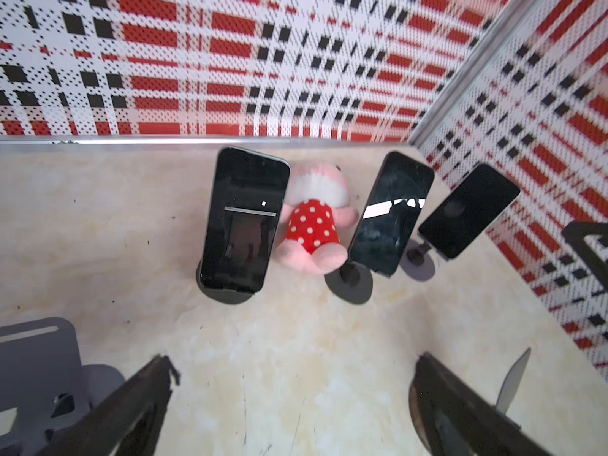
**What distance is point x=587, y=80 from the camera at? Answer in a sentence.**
It's 48.9 cm away.

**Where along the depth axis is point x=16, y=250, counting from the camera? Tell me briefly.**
Looks like 27.0 cm.

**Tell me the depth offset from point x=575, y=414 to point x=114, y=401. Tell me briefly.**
Just about -35.0 cm.

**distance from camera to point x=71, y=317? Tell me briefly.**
25.8 cm, roughly.

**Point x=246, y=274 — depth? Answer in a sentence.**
The depth is 28.3 cm.

